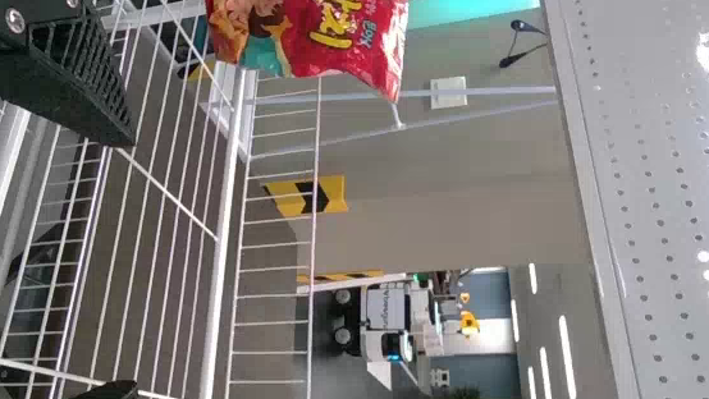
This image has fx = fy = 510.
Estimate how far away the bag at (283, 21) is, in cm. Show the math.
Physical size: about 20.8 cm
Endpoints: (206, 12), (405, 37)
Size in pixels = sqrt((405 - 206)^2 + (37 - 12)^2) = 201 px
Distance from the camera = focal length * physical size / size in pixels = 510 * 20.8 / 201 = 52.8 cm
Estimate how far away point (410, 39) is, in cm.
184.8
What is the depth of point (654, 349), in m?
0.382
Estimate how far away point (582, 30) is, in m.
0.502
